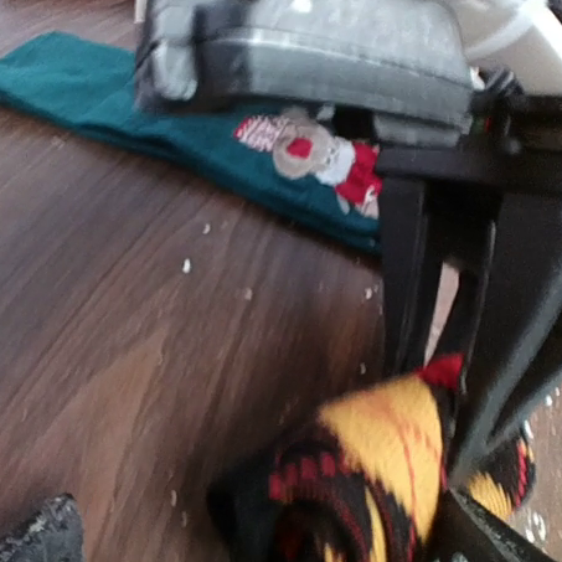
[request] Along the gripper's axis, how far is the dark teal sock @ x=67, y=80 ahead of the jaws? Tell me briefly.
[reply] Approximately 6.5 inches.
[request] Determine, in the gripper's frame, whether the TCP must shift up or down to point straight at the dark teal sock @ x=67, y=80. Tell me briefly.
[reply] Move up.
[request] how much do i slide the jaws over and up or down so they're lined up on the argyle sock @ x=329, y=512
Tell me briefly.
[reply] Jog 0.5 inches to the right and 0.8 inches up.
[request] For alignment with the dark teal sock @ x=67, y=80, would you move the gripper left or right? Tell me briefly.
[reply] My answer: left.
